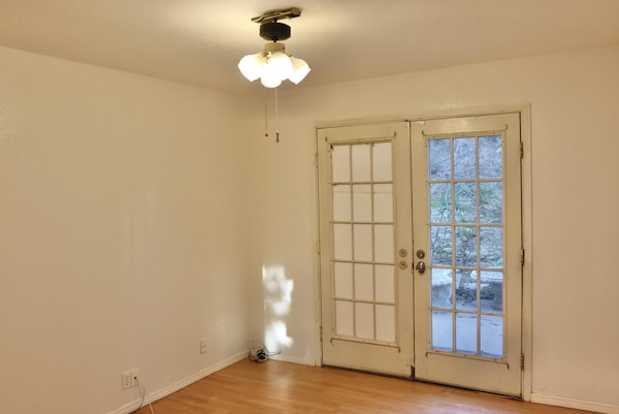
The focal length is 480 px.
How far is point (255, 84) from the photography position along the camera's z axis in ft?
13.5

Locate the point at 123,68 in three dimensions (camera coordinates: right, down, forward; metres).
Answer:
(-1.33, -0.99, 3.46)

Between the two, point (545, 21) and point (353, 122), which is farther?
point (353, 122)

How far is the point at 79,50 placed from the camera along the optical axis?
2.97 m

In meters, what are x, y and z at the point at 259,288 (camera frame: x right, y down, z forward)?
(-0.48, 0.79, 4.68)

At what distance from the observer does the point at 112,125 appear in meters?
3.46

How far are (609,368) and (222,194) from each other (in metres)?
3.30

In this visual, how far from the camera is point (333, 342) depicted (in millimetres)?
4334

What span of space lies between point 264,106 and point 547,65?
8.00 feet

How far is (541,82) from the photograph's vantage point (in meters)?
3.39

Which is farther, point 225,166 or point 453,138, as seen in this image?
point 225,166

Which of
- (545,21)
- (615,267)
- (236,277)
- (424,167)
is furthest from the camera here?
(236,277)

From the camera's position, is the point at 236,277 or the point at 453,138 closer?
the point at 453,138

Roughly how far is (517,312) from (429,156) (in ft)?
4.38

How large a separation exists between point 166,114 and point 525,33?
2.65 meters

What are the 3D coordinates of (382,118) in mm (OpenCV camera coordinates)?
(602, -735, 3993)

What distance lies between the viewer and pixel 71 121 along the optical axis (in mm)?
3203

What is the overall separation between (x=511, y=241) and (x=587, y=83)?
1197mm

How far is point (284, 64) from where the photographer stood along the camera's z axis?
2432mm

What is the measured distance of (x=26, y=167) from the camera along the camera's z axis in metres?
2.96

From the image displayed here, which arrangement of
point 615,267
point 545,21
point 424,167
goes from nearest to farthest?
point 545,21 < point 615,267 < point 424,167

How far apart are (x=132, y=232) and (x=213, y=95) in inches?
57.2

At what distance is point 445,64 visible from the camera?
142 inches
